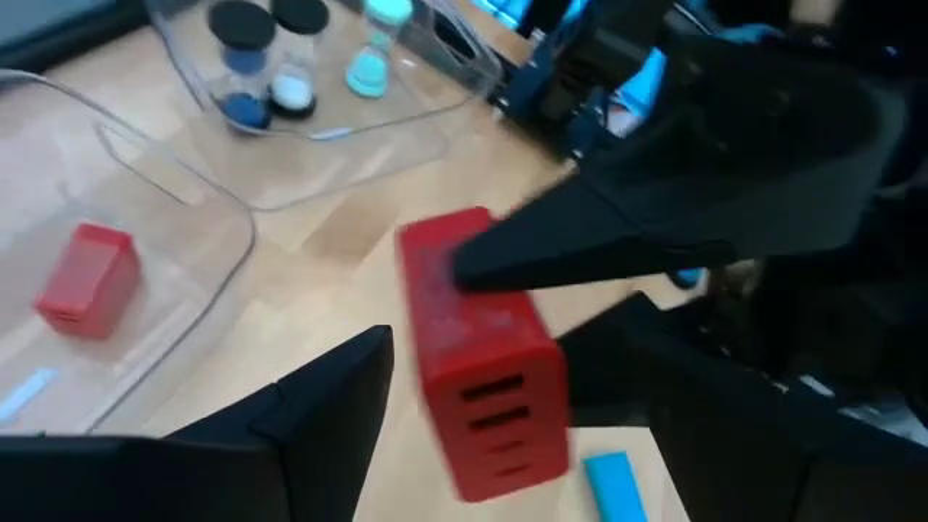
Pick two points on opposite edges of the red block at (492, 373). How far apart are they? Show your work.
Physical size ≈ 6.6 cm
Opposite edges: (443, 217), (527, 485)
Size in the image = √((527 - 443)² + (485 - 217)²) = 281 px
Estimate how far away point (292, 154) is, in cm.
42.3
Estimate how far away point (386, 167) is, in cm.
45.9
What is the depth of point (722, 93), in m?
0.102
